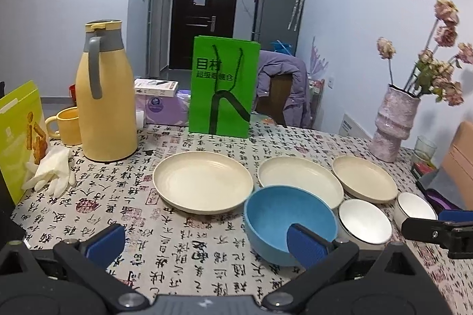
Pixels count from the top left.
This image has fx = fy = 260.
How far off is the white glove from whoever took this picture? Answer: Roughly 467 mm from the viewpoint.
From this photo, how wide is the green paper bag at <223, 83>? Answer: Approximately 175 mm.
Distance from camera: which is greater, the yellow mug or the yellow thermos jug? Answer: The yellow mug lies farther out.
Determine the distance from the yellow thermos jug at <104, 82> to the white bowl at <408, 204>. Answer: Around 735 mm, point to point.
